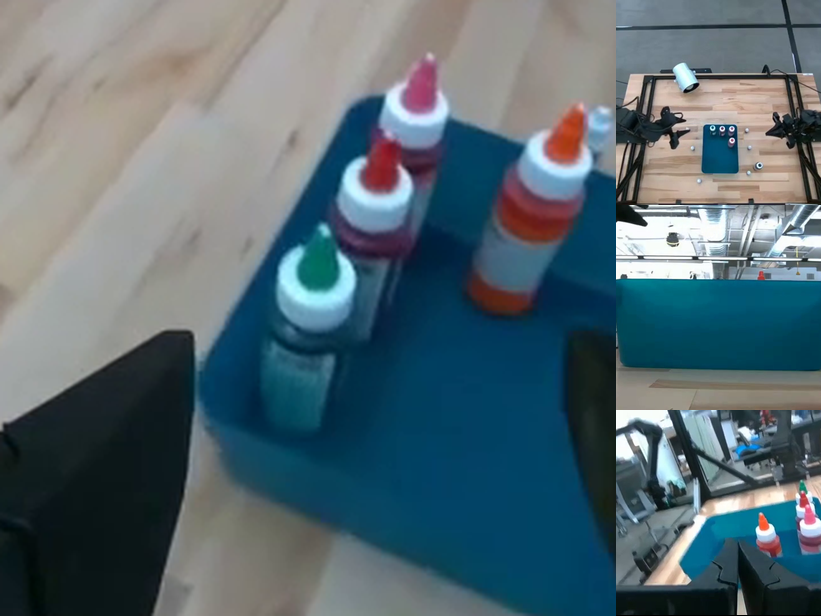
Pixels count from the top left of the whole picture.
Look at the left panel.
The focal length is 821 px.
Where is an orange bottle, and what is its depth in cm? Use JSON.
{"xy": [531, 226], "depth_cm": 34.8}
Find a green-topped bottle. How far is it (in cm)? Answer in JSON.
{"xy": [309, 334], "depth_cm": 29.3}
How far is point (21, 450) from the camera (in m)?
0.071
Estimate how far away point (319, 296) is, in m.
0.283
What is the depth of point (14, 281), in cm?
38.8
